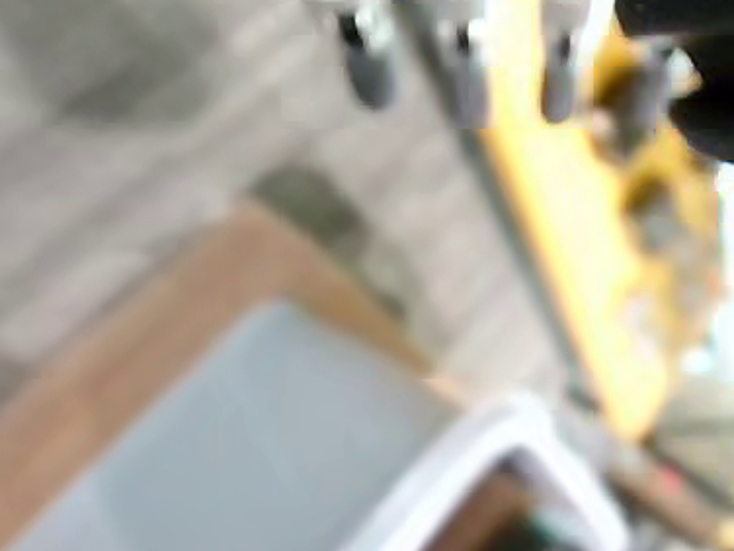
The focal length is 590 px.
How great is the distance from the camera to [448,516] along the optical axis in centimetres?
38.3

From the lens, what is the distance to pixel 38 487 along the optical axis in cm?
57.9

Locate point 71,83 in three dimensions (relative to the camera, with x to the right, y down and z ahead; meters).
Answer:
(-0.260, -0.175, 0.590)

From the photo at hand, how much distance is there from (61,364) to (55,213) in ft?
0.498

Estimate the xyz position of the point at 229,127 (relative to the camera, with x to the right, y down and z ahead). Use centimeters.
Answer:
(-14.6, -16.3, 68.5)

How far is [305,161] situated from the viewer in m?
0.757

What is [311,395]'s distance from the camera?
479 mm

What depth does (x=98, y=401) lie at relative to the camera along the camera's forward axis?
2.005 ft

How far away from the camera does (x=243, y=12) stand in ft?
2.095

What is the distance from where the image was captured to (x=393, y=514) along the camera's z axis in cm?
36.3

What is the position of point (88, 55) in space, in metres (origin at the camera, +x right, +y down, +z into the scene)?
(-0.245, -0.201, 0.588)

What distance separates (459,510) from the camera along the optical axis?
38.3cm

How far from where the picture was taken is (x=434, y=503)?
0.357m

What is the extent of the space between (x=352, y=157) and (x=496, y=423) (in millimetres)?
500

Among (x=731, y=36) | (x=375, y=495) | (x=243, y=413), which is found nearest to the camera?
(x=731, y=36)

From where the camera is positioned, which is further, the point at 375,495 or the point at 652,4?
the point at 375,495

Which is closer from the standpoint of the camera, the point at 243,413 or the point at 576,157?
the point at 243,413

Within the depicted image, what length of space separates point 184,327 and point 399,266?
0.389m

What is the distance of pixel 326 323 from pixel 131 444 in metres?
0.184

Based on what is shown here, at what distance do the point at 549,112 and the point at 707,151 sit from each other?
82 millimetres

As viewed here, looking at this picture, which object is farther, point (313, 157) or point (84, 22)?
point (313, 157)

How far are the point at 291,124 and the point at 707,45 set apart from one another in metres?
0.691

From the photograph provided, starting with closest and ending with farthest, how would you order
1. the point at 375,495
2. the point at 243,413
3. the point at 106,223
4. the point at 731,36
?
the point at 731,36, the point at 375,495, the point at 243,413, the point at 106,223
